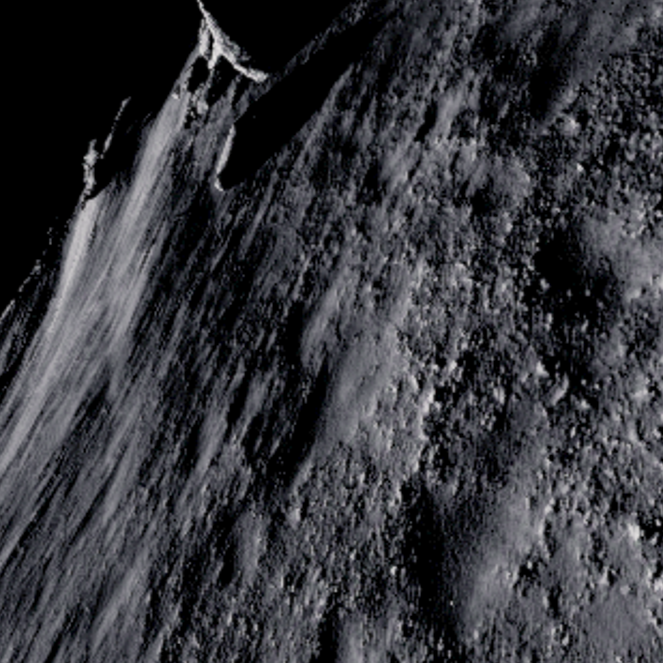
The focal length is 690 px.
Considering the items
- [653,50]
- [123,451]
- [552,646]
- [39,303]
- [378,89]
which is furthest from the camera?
[39,303]

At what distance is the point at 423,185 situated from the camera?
7.27 metres

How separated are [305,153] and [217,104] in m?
7.66

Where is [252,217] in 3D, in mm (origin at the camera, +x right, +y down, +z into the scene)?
(-1357, -2038, 11935)

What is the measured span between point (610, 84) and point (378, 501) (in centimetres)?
386

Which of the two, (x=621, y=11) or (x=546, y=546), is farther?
(x=621, y=11)

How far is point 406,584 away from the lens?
183 inches

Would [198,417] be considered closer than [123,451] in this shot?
Yes

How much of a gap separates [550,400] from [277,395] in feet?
13.1

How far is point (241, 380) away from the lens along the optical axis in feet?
29.4

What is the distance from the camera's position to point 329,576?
5.37 meters

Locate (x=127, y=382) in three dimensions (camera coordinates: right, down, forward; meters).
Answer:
(-3.86, 0.91, 13.50)

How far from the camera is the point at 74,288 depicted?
25662 millimetres

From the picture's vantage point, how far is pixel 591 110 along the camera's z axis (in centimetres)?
548

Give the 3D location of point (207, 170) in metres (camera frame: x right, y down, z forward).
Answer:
(-2.86, -3.81, 15.87)

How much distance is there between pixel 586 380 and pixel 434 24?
6.95 metres

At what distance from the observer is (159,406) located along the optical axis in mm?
11032

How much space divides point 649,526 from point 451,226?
3557 mm

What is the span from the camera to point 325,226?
925 cm

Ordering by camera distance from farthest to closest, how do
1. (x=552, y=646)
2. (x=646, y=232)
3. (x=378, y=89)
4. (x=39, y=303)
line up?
1. (x=39, y=303)
2. (x=378, y=89)
3. (x=646, y=232)
4. (x=552, y=646)

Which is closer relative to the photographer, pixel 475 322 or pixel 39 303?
pixel 475 322

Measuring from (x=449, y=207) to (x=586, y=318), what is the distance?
2456 mm

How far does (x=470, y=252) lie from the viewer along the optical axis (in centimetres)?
586
